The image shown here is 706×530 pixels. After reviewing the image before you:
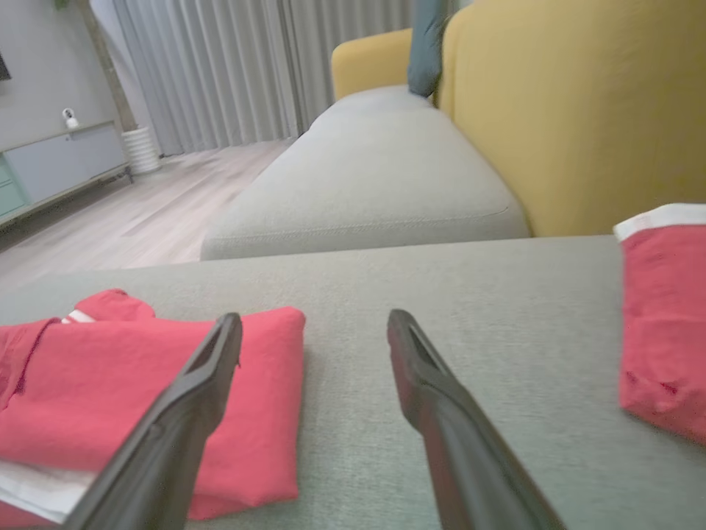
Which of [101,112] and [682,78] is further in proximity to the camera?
[101,112]

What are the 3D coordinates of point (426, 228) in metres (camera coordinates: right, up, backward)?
(0.110, 0.054, -0.573)

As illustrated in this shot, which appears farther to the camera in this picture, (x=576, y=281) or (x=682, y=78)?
(x=682, y=78)

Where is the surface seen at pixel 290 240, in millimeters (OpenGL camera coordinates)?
(-105, 41, -598)

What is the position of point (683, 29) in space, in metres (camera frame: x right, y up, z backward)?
(0.326, 0.232, -0.393)

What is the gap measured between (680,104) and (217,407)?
54.6 cm

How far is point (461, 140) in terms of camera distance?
0.95 m

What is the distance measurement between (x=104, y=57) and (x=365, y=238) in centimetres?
346.4

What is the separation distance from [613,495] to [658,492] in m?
0.02

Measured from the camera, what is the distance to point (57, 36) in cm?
254.6

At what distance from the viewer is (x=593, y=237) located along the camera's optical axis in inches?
15.78

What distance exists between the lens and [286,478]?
0.16 metres

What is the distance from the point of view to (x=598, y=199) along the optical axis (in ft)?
1.61

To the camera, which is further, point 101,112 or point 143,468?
point 101,112

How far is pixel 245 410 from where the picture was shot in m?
0.18

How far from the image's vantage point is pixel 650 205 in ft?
1.55

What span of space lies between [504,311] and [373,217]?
344 mm

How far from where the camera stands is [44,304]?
39.9 centimetres

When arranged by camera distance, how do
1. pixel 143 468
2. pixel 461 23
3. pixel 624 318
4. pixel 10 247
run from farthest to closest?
pixel 10 247, pixel 461 23, pixel 624 318, pixel 143 468

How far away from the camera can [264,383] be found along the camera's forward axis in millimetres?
192

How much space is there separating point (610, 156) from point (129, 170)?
3.31 m

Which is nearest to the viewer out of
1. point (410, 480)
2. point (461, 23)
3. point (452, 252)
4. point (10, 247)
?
point (410, 480)

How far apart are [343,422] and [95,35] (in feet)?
12.49
